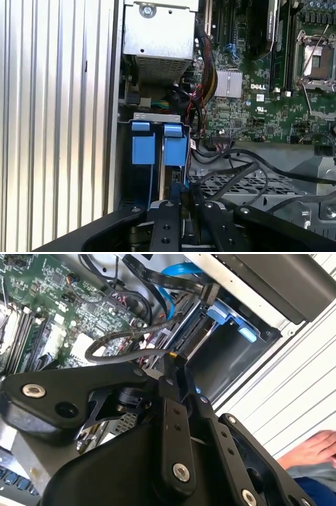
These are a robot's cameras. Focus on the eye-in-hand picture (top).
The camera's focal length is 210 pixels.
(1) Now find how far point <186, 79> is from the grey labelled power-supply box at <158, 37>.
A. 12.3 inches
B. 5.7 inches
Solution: B.
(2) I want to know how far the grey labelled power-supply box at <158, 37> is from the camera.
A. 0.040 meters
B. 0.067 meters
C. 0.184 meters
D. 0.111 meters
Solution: C.
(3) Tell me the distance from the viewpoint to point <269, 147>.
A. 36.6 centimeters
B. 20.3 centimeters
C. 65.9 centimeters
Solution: A.
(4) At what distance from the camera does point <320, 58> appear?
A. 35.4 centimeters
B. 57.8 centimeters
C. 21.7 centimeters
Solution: A.
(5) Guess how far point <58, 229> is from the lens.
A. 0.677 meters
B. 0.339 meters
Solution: B.
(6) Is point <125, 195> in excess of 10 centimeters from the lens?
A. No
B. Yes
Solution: B.
